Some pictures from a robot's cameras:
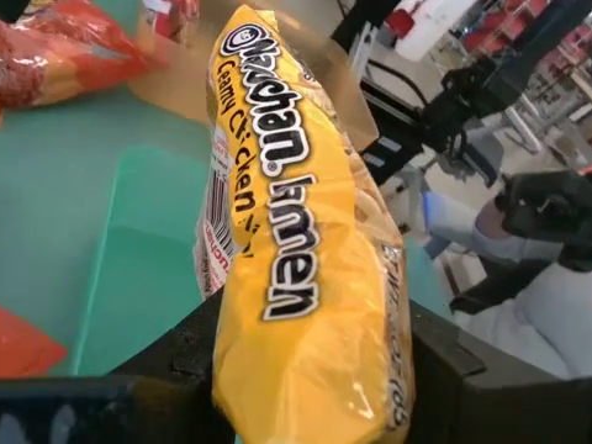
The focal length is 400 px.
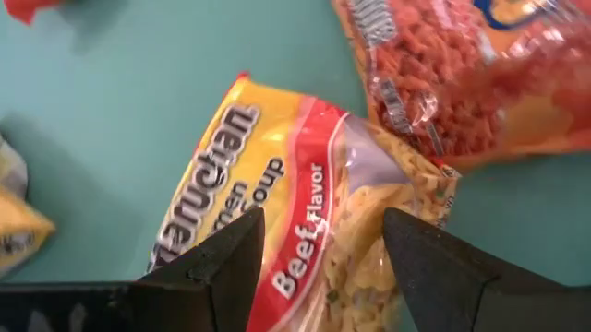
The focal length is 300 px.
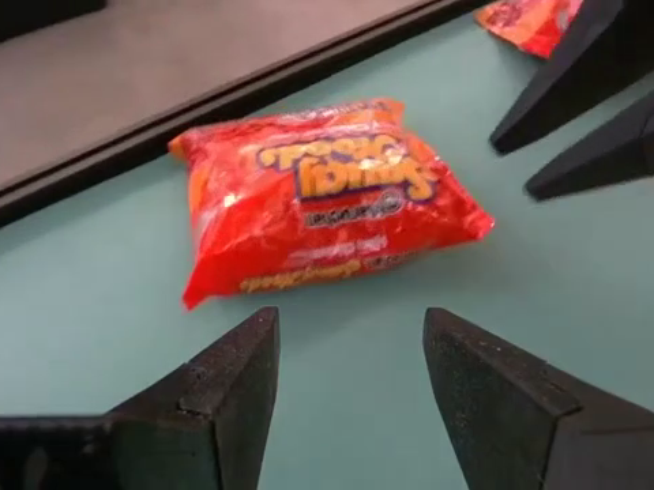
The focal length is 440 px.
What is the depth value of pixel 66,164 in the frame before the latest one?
19 centimetres.
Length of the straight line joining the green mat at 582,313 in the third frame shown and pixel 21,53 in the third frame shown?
263 centimetres.
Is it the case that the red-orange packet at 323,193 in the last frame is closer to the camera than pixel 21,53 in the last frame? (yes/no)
Yes.
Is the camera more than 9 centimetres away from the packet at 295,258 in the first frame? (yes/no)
No.
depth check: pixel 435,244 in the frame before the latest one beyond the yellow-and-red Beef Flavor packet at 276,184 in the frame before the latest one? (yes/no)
No.
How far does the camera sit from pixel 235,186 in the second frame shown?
10 centimetres.
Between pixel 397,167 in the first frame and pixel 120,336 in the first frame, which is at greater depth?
Pixel 397,167 in the first frame.
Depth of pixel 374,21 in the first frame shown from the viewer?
49 centimetres.
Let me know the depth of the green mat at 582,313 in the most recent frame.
22 centimetres.
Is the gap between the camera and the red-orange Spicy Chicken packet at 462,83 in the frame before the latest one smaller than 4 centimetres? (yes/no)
No.
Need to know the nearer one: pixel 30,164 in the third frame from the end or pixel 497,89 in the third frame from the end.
Pixel 30,164 in the third frame from the end.
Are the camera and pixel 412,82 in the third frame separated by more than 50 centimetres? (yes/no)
No.
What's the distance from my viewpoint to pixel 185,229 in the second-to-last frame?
11 centimetres.
